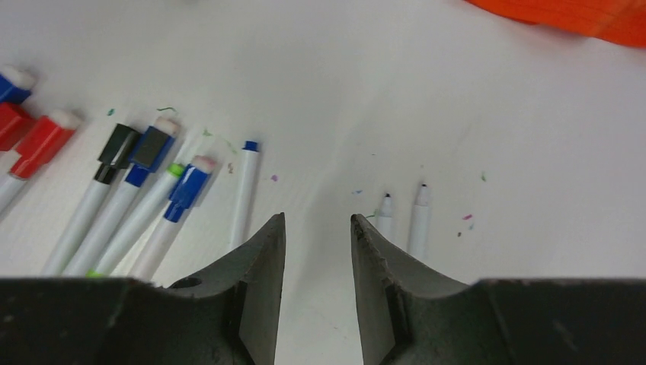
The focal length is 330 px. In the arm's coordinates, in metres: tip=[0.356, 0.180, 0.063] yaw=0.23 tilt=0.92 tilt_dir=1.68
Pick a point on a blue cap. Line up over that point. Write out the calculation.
Blue cap: pixel (191, 182)
Going straight down, the gripper lands at: (304, 212)
Offset right in the image ≈ -0.065 m
Offset up in the image ≈ 0.018 m
Image right, in the arm's axes = (cos(yaw), sin(yaw)) = (cos(0.23), sin(0.23)) = (0.974, 0.228)
Image up, in the arm's axes = (-sin(yaw), cos(yaw)) = (-0.228, 0.974)
Move = offset right · image right + offset up · image up = -0.065 · (0.974, 0.228) + 0.018 · (-0.228, 0.974) = (-0.067, 0.003) m
New position = tip + move = (0.356, 0.180) + (-0.067, 0.003) = (0.289, 0.183) m
Distance to move = √((-0.067)² + 0.003²) = 0.067 m
Lined up before the move (within 0.02 m)? 0.067 ≥ 0.02, so no
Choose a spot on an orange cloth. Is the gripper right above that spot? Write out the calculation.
Orange cloth: pixel (606, 19)
Going straight down, the gripper lands at: (304, 212)
Offset right in the image ≈ 0.188 m
Offset up in the image ≈ 0.121 m
Image right, in the arm's axes = (cos(yaw), sin(yaw)) = (cos(0.23), sin(0.23)) = (0.974, 0.228)
Image up, in the arm's axes = (-sin(yaw), cos(yaw)) = (-0.228, 0.974)
Move = offset right · image right + offset up · image up = 0.188 · (0.974, 0.228) + 0.121 · (-0.228, 0.974) = (0.156, 0.161) m
New position = tip + move = (0.356, 0.180) + (0.156, 0.161) = (0.512, 0.341) m
Distance to move = √(0.156² + 0.161²) = 0.224 m
Lined up (within 0.02 m)? 0.224 ≥ 0.02, so no
